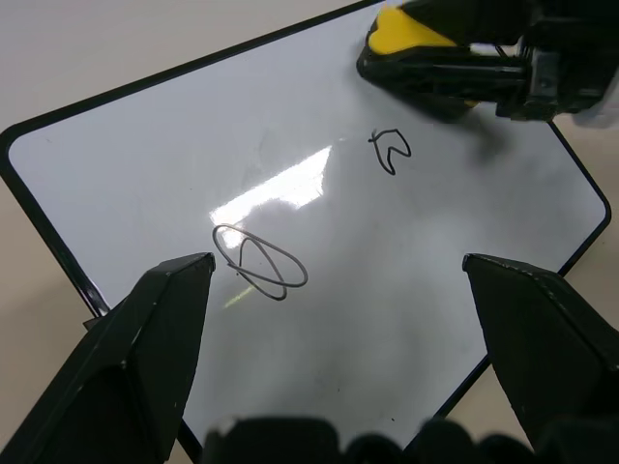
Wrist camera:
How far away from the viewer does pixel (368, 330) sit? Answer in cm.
Close to 15.6cm.

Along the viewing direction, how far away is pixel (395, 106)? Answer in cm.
19.5cm.

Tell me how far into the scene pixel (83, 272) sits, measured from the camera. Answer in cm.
Close to 12.0cm.

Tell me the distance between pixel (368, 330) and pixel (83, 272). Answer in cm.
I get 10.6cm.

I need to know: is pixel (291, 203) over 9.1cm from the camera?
yes

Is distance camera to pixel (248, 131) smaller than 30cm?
yes

